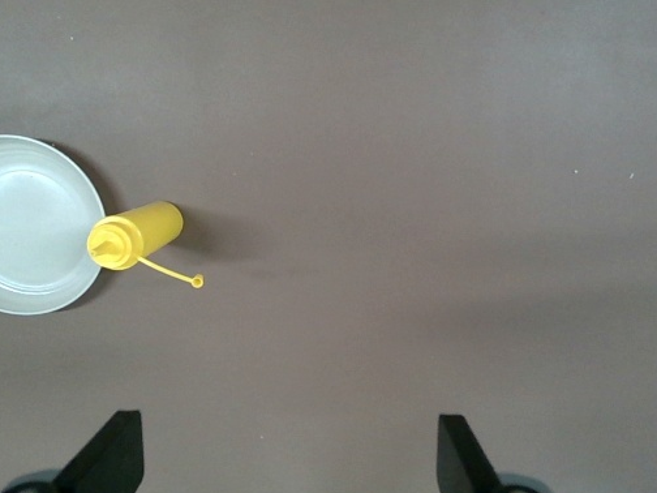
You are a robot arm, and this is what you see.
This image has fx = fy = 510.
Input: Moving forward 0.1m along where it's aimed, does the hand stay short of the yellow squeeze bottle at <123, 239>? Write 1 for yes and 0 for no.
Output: 1
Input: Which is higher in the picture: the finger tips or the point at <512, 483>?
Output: the finger tips
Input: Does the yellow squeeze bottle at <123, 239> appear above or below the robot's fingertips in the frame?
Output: above
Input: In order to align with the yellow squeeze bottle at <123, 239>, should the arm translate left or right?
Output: left
